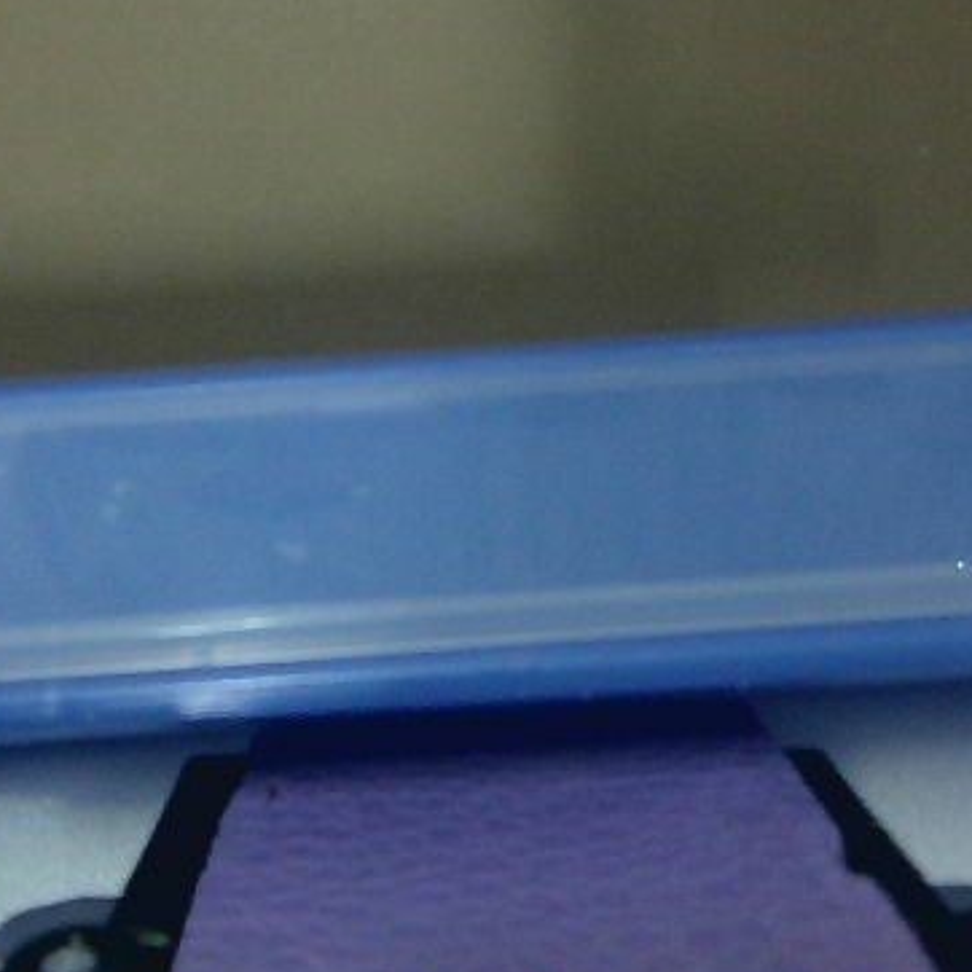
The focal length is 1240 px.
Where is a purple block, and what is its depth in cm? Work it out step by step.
Pixel: (731, 852)
Opposite edges: (208, 869), (844, 869)
Span in the image = 844 − 208 = 636 px
Actual span ≈ 6.1 cm
Distance = focal length × actual span ÷ span in the image = 1240 × 6.1 ÷ 636 = 11.9 cm
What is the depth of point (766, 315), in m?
0.18
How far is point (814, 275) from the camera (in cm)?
18.4
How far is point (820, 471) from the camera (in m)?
0.13
